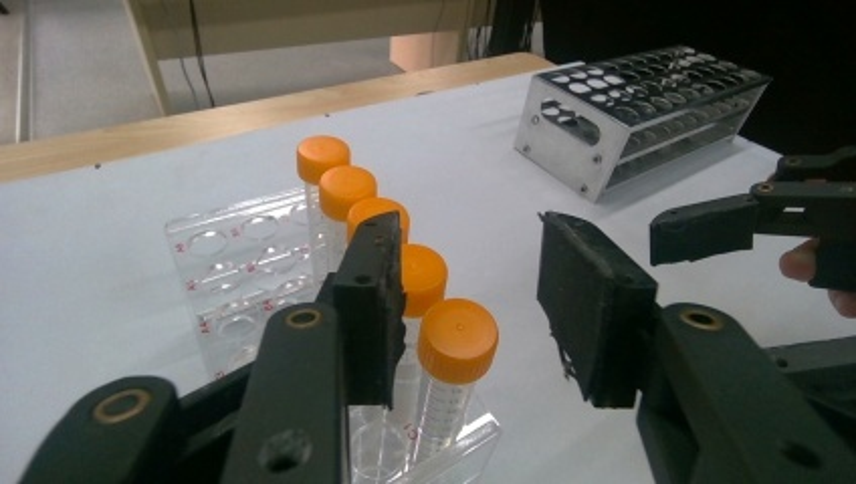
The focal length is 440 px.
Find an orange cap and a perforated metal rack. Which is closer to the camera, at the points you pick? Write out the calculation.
Orange cap: pixel (459, 333), depth ≈ 11.3 cm
Perforated metal rack: pixel (622, 113), depth ≈ 33.7 cm
Comparison: 11.3 < 33.7
Closer: orange cap
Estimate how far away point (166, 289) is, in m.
0.263
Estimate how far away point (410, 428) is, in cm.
14.6
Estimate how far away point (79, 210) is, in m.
0.305
